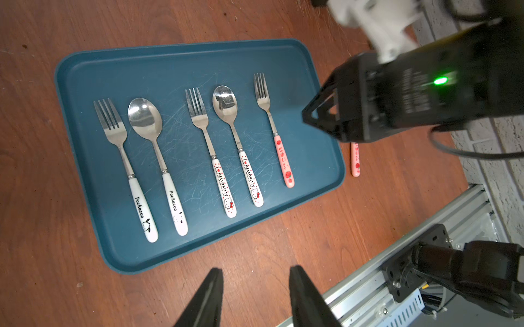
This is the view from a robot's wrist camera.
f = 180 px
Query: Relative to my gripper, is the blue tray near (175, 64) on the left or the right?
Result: left
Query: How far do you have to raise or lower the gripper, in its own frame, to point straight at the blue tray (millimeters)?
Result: 91 mm up
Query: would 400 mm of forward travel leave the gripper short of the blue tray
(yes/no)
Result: no
